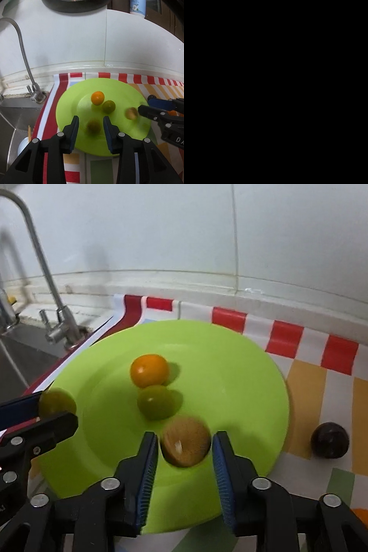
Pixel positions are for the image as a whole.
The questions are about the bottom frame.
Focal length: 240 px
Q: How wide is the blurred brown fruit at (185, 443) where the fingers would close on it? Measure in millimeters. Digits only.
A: 24
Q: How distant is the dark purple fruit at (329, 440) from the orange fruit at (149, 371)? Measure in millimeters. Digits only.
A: 154
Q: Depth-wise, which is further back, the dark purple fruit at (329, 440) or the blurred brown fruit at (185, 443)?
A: dark purple fruit
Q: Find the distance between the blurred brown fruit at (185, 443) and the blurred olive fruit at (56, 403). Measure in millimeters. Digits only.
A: 103
